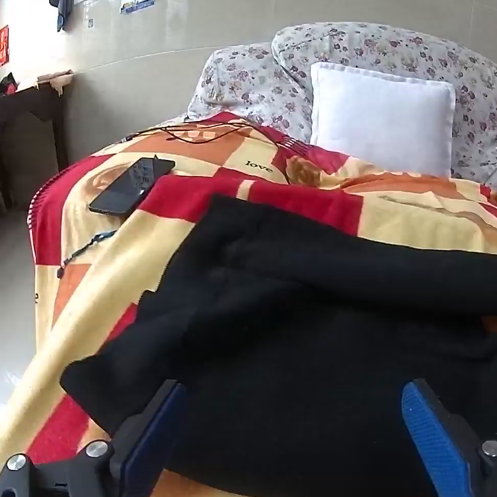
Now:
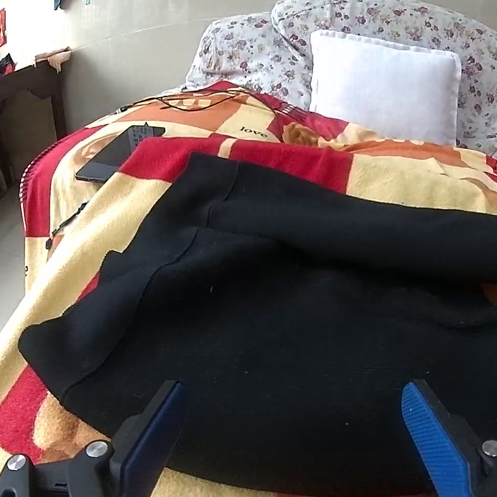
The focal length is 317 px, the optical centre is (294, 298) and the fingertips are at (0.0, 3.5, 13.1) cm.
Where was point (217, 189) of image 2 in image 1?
[240, 231]
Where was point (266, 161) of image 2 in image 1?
[284, 204]
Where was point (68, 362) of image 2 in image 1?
[115, 398]
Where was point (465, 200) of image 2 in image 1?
[465, 238]
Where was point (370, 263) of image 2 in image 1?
[384, 302]
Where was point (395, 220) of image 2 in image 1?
[406, 263]
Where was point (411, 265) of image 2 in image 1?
[420, 303]
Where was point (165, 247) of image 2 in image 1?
[195, 287]
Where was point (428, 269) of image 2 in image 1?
[435, 306]
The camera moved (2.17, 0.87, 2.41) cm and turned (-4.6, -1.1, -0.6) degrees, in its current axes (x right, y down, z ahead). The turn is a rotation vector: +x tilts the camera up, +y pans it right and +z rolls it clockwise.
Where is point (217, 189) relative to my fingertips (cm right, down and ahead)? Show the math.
In image 1: (240, 231)
Lens distortion: too large to triangulate
Estimated depth ≈ 25.9 cm
Right of the camera ≈ -6.7 cm
Down from the camera ≈ -9.5 cm
From the fingertips = (right, down, depth) - fingertips = (-6.7, -9.5, 25.9) - (0.0, 3.5, 13.1) = (-6.7, -13.0, 12.8) cm
Between the fingers? no
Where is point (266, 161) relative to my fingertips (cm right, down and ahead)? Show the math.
In image 1: (284, 204)
Lens distortion: small
Without the rotation = (284, 204) rotated by (4.6, 1.1, 0.6) degrees = (291, 176)
Shift in x = 291 - 266 = 25 px
Pixels from centre = 291 - 294 = -3 px
Depth = (focal length · move right - pixels from centre · move ahead) / shift = (317 · 2.17 - (-3) · 2.41) / 25 = (687.89 - (-7.23)) / 25 = 695.12 / 25 = 27.8 cm
Right of the camera ≈ -2.6 cm
Down from the camera ≈ -12.9 cm
From the fingertips = (right, down, depth) - fingertips = (-2.6, -12.9, 27.8) - (0.0, 3.5, 13.1) = (-2.6, -16.4, 14.7) cm
Between the fingers? no
